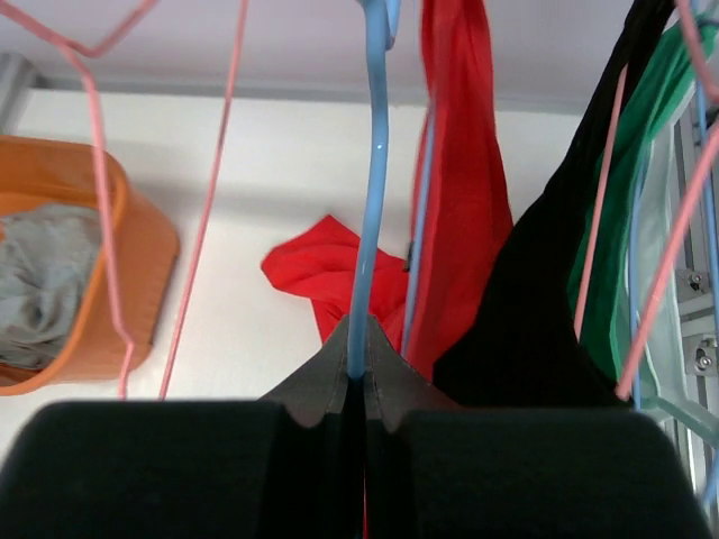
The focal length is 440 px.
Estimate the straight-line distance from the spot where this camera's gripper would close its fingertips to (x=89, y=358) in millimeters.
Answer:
430

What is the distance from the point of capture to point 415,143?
635 mm

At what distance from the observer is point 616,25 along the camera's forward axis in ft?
1.664

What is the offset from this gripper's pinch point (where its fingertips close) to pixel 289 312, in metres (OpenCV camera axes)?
(-0.094, 0.032, 0.434)

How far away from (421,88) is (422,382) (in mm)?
641

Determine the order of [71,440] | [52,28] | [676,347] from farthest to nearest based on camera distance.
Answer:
[52,28], [676,347], [71,440]

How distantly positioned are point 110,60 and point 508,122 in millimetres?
630

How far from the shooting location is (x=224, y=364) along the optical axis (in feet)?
1.882

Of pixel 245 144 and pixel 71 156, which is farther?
pixel 245 144

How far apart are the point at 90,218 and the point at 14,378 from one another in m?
0.229

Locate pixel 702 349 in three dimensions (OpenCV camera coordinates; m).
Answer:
(0.371, 0.081, 0.470)

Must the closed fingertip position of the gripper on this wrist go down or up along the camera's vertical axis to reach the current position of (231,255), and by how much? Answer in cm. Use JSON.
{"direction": "up", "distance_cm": 4.5}

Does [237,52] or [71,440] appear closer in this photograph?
[71,440]

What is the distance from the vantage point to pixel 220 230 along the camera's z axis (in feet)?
2.066

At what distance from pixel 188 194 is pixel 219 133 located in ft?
0.362

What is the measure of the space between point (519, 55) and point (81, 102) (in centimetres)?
69.6

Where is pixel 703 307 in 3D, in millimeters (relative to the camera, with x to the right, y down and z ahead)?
(358, 33, 452)

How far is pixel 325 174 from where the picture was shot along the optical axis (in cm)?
63.7

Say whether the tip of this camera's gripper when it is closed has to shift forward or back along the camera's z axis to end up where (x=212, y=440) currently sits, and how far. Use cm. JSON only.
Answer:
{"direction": "back", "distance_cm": 11.7}

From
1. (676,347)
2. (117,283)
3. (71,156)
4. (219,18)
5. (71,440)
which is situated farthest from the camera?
(219,18)

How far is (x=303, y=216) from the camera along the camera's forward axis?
24.46 inches

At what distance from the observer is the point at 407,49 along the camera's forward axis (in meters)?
0.589

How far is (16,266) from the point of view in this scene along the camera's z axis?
1.825 ft

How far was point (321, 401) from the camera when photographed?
0.256 ft

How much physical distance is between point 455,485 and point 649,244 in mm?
355

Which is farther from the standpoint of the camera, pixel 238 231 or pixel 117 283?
pixel 238 231

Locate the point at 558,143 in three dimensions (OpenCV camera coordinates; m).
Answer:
(0.278, -0.185, 0.610)
